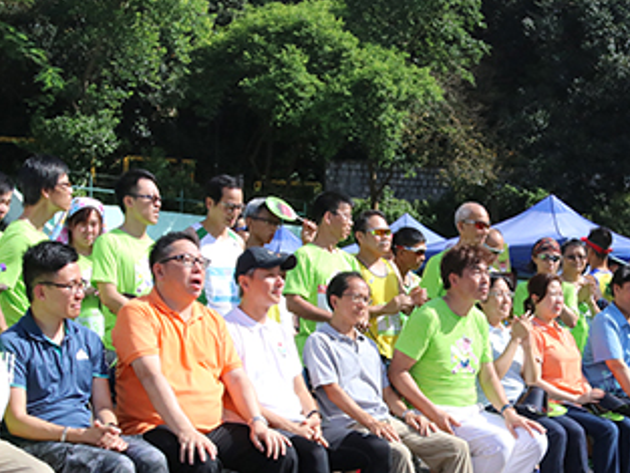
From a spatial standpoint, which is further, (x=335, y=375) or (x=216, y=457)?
(x=335, y=375)

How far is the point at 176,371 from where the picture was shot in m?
5.33

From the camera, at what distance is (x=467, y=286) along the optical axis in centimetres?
661

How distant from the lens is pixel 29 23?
32.5m

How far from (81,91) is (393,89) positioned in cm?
808

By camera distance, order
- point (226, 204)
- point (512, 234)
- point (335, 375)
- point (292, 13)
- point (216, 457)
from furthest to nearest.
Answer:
point (292, 13), point (512, 234), point (226, 204), point (335, 375), point (216, 457)

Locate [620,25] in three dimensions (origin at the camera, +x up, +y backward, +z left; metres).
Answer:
(6.30, -36.14, -9.10)

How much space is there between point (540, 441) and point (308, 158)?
30.8 m

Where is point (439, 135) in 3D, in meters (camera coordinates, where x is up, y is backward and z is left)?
(2.92, -35.53, -3.63)

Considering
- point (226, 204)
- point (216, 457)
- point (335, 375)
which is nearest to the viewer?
point (216, 457)

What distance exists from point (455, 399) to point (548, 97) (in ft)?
103

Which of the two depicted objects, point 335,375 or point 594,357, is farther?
point 594,357

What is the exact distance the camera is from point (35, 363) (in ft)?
17.0

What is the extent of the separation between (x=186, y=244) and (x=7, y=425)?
3.49 feet

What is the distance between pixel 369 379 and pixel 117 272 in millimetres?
1415

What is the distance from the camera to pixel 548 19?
120 ft

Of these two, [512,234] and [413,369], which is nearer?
[413,369]

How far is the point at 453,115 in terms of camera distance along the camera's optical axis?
35676 millimetres

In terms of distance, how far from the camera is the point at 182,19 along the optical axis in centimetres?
3306

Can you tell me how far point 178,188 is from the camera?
3279 centimetres

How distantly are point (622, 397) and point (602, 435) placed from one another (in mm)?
614

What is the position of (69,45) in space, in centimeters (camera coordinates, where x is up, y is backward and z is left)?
(490, -3253, 628)

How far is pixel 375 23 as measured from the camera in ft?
115
